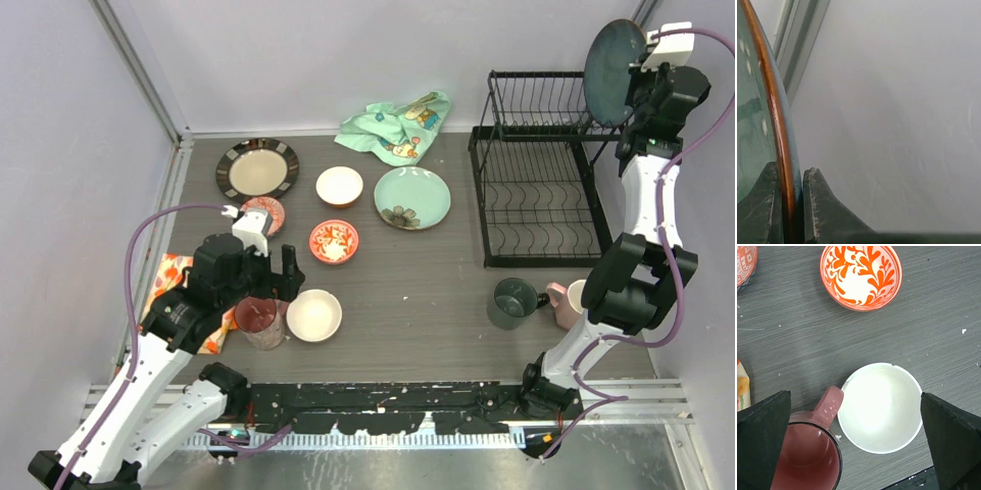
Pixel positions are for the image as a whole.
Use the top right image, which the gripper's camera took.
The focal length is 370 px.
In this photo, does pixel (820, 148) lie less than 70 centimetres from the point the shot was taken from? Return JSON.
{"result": true}
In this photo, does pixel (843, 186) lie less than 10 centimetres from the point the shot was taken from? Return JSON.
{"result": false}
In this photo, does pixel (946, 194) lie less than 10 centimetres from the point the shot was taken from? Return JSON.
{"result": false}
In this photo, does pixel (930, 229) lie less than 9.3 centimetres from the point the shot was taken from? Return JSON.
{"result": false}
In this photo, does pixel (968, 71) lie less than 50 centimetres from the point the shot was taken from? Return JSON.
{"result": true}
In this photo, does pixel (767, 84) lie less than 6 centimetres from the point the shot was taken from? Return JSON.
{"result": false}
